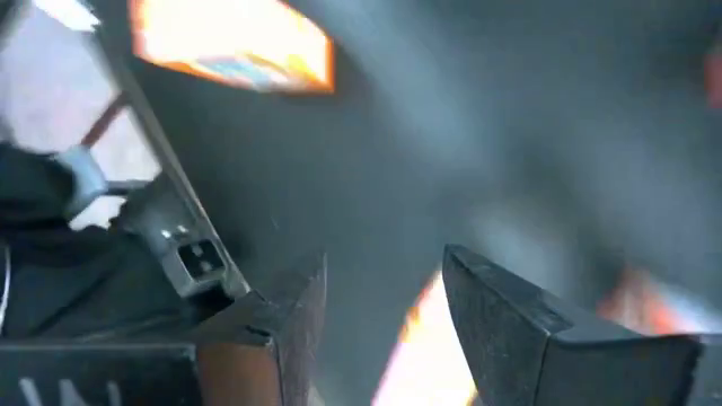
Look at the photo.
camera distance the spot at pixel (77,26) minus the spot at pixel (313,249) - 8.5 cm.
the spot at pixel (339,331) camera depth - 33.6 cm.
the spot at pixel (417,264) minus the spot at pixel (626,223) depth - 6.0 cm.
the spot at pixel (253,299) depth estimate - 7.1 cm.
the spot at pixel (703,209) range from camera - 22.3 cm.
